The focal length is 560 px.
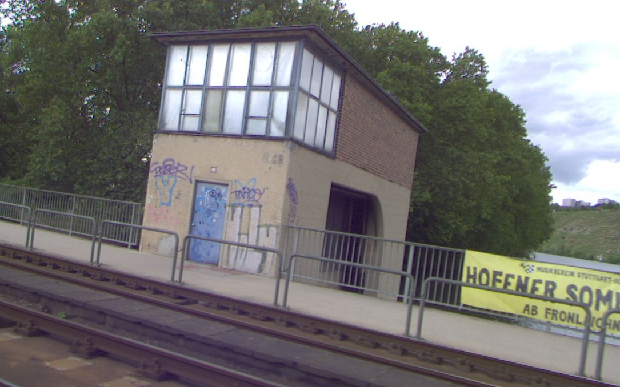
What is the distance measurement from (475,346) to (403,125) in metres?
13.7

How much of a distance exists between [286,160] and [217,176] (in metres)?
1.84

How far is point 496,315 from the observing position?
10705mm

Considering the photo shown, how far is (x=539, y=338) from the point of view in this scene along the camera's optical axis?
10031 millimetres

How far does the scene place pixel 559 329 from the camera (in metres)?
10.7

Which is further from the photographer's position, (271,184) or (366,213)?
(366,213)

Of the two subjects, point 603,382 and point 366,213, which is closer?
point 603,382

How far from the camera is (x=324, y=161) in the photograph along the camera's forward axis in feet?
48.4

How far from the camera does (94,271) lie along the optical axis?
357 inches

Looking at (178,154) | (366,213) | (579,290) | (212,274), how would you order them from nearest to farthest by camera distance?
1. (579,290)
2. (212,274)
3. (178,154)
4. (366,213)

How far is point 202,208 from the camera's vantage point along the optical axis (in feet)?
45.0

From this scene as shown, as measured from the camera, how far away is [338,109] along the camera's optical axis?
1556 cm

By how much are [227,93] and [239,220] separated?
3.06 metres

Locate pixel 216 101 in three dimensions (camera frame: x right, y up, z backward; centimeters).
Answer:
(-235, 221, -1387)

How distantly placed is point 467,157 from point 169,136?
47308 millimetres

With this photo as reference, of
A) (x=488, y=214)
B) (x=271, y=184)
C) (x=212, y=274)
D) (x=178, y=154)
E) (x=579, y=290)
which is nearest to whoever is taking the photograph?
(x=579, y=290)

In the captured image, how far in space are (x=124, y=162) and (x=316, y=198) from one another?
105 feet

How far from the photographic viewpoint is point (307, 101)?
14498 mm

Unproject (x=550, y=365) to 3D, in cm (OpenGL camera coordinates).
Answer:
(316, -223, -812)

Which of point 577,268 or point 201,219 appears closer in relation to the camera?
point 577,268

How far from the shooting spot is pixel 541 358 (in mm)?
8497

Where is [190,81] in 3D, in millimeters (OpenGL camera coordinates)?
(-3058, 2764, -14150)

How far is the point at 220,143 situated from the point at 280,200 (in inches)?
82.3
